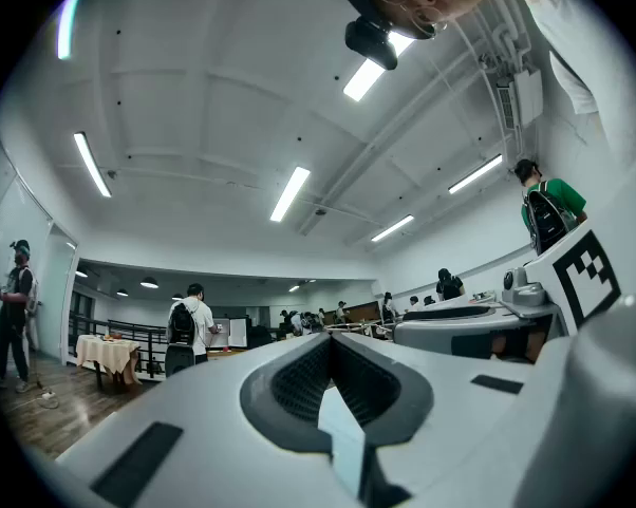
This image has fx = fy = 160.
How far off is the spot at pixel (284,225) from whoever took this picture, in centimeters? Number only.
415.6

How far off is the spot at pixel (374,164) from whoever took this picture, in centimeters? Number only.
258.3

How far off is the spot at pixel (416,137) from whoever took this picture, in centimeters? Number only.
215.4

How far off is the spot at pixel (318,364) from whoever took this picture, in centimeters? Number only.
8.7

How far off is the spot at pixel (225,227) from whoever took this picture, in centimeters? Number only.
339.7

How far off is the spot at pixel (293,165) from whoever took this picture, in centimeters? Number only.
271.9

